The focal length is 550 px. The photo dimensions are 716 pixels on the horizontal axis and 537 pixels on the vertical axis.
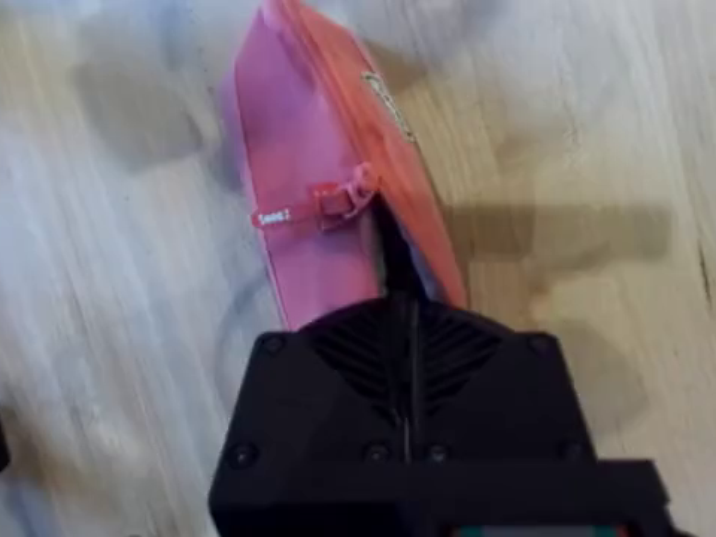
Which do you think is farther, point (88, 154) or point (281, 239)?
point (88, 154)

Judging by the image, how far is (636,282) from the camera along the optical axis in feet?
0.916

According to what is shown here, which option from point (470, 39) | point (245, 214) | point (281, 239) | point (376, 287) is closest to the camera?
point (376, 287)

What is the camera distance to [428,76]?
0.281 m

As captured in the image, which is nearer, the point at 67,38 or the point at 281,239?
the point at 281,239

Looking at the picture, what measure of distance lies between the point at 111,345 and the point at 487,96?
0.827 feet

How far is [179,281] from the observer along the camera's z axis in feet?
1.035

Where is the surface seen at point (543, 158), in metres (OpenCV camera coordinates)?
(0.097, -0.057, 0.278)

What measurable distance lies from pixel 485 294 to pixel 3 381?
28.6 cm

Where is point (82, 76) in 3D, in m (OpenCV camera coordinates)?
(-0.149, -0.105, 0.308)

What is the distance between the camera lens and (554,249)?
0.929 ft

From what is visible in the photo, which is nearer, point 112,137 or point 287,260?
point 287,260

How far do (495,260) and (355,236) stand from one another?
0.355 ft

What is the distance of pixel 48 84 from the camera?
31.1 centimetres

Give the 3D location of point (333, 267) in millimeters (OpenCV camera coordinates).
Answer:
(-10, 0, 221)

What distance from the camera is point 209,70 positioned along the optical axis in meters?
0.297

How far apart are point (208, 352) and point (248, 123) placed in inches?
5.36

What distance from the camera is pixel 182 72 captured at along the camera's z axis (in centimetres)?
29.9

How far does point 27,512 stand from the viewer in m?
0.349

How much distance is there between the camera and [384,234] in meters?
0.210

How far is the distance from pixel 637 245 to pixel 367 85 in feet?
0.536

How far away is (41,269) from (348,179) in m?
0.213

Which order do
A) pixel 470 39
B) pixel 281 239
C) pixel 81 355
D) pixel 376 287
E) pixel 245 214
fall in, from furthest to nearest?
pixel 81 355 → pixel 245 214 → pixel 470 39 → pixel 281 239 → pixel 376 287
